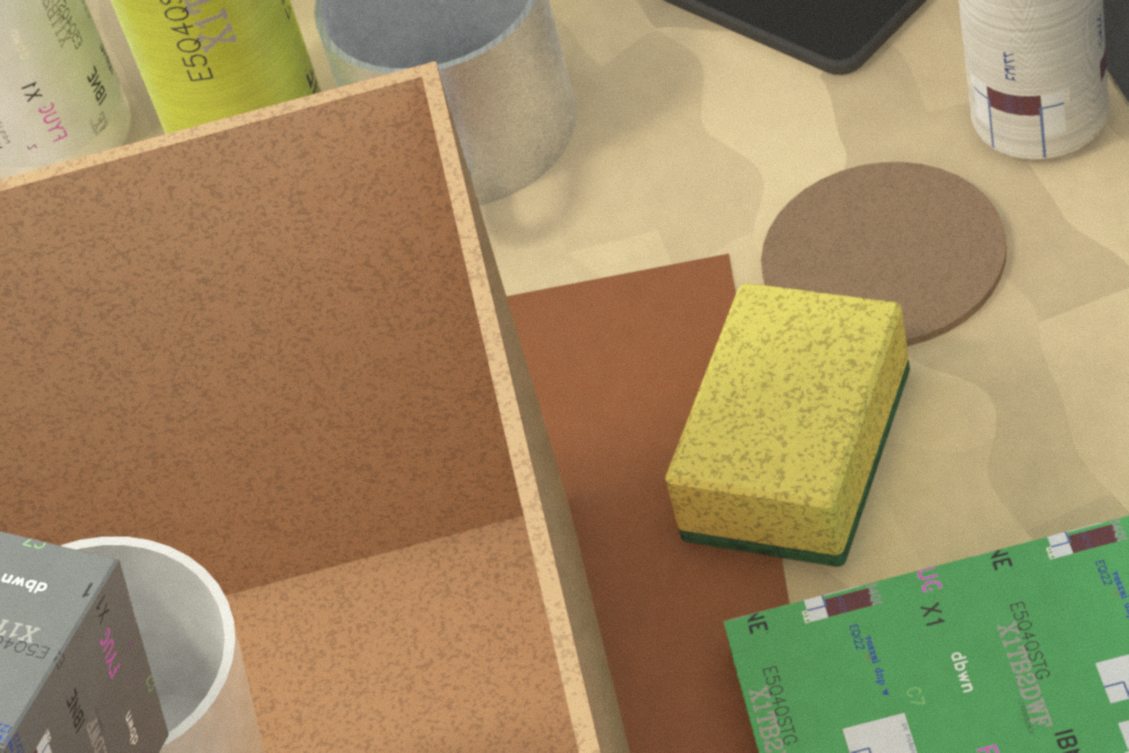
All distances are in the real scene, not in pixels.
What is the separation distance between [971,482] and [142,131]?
15.96 inches

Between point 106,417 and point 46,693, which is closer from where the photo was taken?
point 46,693

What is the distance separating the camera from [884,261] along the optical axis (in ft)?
3.53

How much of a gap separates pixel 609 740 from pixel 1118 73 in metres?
1.06

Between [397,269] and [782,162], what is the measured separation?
0.25 meters

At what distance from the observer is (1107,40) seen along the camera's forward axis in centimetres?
175.4

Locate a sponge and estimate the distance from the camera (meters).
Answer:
[789,424], 0.989 meters

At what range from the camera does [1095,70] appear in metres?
1.07

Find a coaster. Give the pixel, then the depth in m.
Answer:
[892, 243], 1.080 m

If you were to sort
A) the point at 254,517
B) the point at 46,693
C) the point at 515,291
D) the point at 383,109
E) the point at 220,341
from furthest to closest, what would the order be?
1. the point at 515,291
2. the point at 254,517
3. the point at 220,341
4. the point at 383,109
5. the point at 46,693

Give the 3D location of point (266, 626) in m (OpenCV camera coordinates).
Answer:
(-0.107, 0.089, 1.018)

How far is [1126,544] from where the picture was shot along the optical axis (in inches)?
37.46

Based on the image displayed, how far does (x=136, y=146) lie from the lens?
870 mm

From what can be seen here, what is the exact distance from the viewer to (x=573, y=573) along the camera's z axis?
870 millimetres

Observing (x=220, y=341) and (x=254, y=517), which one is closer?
(x=220, y=341)

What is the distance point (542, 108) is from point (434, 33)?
8.3 cm

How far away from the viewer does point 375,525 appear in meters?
1.02

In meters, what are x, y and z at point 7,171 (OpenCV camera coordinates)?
(-0.233, -0.086, 1.188)

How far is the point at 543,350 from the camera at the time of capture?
1.08 m
